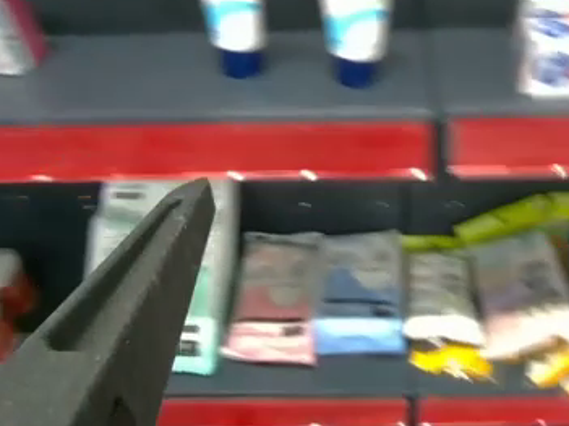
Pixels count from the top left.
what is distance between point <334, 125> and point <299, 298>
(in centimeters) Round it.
41 cm
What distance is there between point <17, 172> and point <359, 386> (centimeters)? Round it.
46 cm
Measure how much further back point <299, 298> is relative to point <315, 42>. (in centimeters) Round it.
27 cm
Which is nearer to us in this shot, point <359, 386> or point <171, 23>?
Point <171, 23>
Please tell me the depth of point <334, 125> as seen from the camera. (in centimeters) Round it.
38 cm
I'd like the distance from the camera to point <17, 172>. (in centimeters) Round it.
44 cm
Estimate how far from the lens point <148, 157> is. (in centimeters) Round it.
41 cm
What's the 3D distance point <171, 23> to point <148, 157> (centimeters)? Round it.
19 cm
